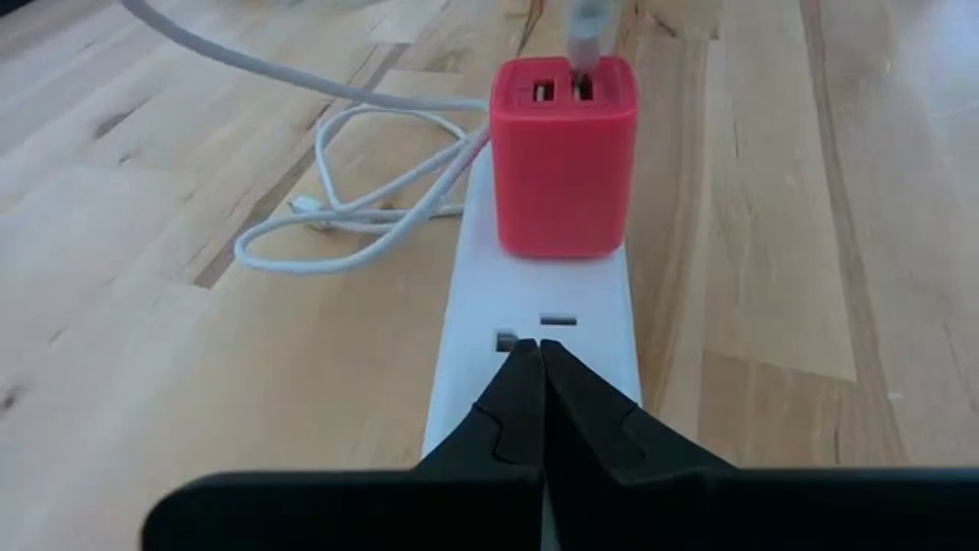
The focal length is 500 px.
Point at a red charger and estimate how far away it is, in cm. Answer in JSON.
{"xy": [562, 121], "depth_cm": 10.6}
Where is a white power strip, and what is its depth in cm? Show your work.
Pixel: (517, 297)
Endpoints: (449, 300), (631, 331)
Size in the image = √((631 - 449)² + (331 - 300)²) = 185 px
Real size ≈ 4.6 cm
Depth = focal length × real size / size in the image = 500 × 4.6 / 185 = 12.4 cm
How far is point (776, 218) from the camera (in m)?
0.187
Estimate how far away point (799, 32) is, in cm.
27.1
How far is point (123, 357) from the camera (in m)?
0.157
